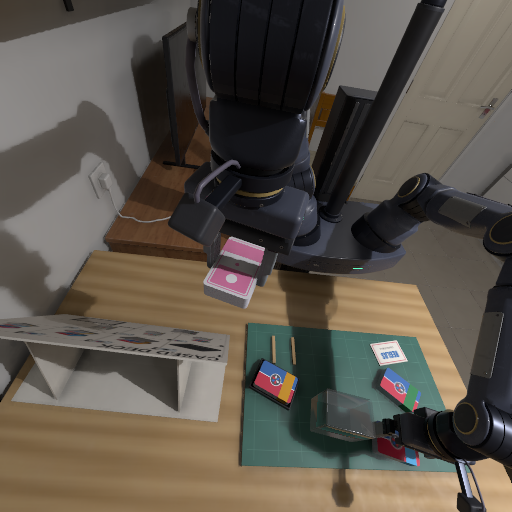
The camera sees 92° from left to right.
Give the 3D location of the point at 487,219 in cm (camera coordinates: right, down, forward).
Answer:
(43.6, -6.9, 46.0)

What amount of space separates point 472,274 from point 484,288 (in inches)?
5.75

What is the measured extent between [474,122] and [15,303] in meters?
3.091

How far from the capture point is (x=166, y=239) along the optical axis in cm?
86.2

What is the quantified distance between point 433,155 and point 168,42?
2.499 meters

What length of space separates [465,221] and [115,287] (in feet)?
2.839

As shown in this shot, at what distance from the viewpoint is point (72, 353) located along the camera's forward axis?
53.4 centimetres

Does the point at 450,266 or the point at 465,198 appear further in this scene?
the point at 450,266

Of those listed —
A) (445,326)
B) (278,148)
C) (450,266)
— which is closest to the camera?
(278,148)

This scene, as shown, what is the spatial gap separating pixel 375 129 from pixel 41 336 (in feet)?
2.670

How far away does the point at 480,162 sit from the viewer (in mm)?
2337

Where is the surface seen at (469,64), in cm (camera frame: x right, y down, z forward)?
(155.6, -139.6, 178.1)

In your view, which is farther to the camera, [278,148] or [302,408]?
[302,408]

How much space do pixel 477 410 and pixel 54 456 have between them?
27.98 inches

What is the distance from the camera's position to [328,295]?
0.783m

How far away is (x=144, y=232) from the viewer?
0.868 m

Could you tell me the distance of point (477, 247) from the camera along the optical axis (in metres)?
2.434

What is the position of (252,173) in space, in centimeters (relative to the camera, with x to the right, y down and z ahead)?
(-0.3, -6.2, 18.4)

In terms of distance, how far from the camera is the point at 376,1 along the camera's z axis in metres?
1.551

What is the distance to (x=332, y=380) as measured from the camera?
0.606 m

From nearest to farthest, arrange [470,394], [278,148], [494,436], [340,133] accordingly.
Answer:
[278,148]
[494,436]
[470,394]
[340,133]

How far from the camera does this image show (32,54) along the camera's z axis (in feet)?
1.645
